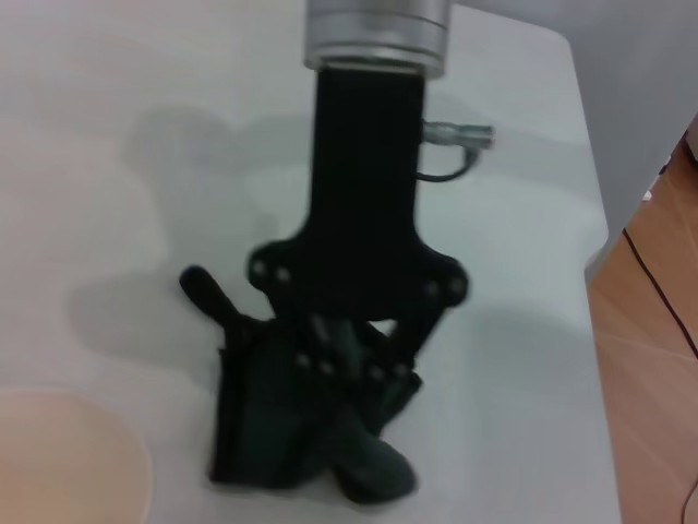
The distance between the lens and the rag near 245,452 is 28.0 cm.
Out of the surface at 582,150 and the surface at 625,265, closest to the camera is the surface at 582,150.
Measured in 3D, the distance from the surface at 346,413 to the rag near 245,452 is 4.8 cm.
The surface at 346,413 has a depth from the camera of 26.7 cm.
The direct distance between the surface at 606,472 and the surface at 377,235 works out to 19.0 cm.
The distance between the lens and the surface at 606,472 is 33.6 cm.
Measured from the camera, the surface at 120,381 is 31.6 cm away.
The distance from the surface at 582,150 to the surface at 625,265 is 123.7 cm.
